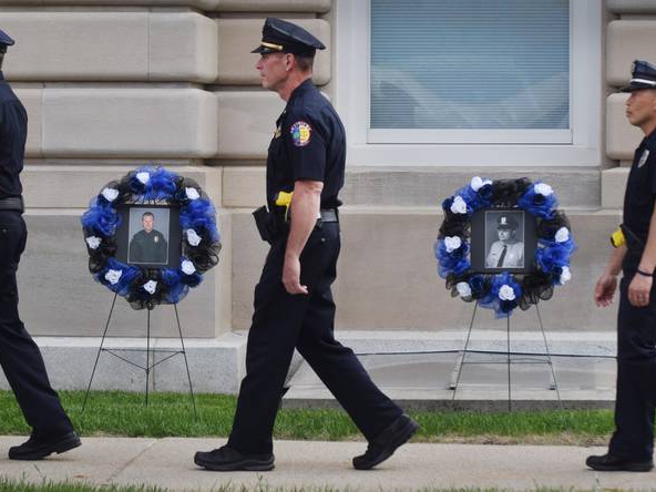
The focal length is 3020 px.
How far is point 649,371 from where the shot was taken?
564 inches

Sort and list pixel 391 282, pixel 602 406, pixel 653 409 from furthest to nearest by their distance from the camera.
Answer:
pixel 391 282
pixel 602 406
pixel 653 409

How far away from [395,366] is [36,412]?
6.17 metres

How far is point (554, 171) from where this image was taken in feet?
74.3

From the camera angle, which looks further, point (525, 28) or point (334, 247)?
point (525, 28)

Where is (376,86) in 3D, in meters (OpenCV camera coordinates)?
(0.37, -1.23, 23.38)

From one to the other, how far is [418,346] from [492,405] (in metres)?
3.55

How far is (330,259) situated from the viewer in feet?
48.4

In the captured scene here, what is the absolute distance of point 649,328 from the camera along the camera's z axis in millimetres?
14406

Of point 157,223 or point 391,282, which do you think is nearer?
point 157,223

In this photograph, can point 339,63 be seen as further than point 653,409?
Yes

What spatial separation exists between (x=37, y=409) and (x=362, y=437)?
2483 millimetres

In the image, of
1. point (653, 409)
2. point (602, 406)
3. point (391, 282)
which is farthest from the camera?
point (391, 282)

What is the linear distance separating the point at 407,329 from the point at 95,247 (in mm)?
4191

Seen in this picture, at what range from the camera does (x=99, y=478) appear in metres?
14.6

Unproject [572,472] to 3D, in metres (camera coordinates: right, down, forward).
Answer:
(1.21, 1.12, 14.93)

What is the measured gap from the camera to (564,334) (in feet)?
72.4

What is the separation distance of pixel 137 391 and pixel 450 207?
273 centimetres

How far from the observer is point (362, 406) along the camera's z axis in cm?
1482

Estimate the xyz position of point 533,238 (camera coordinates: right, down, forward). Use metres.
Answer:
(1.30, -0.05, 19.05)

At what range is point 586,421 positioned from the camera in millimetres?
17491

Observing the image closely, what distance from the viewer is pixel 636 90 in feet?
48.4

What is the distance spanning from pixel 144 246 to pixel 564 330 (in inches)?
171
